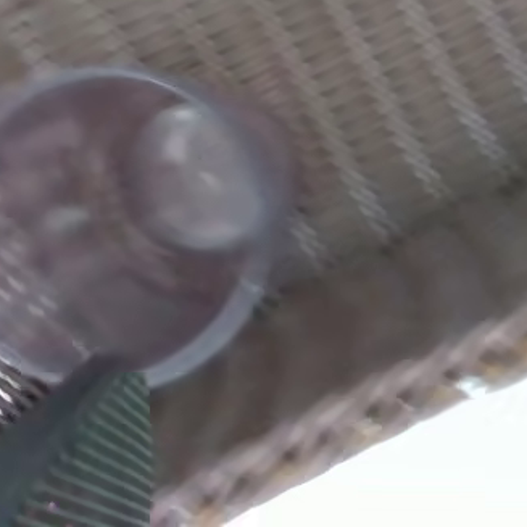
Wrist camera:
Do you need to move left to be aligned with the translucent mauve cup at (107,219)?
yes
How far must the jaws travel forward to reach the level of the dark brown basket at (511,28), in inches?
The gripper's remaining advance to be level with the dark brown basket at (511,28) is 8 inches.
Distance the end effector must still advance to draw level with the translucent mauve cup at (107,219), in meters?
Counting only the direction the gripper points, the translucent mauve cup at (107,219) is ahead of the jaw tips by 0.17 meters.
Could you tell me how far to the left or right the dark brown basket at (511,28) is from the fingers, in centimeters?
Laterally, the dark brown basket at (511,28) lies away from the gripper tips by 4 centimeters to the right.
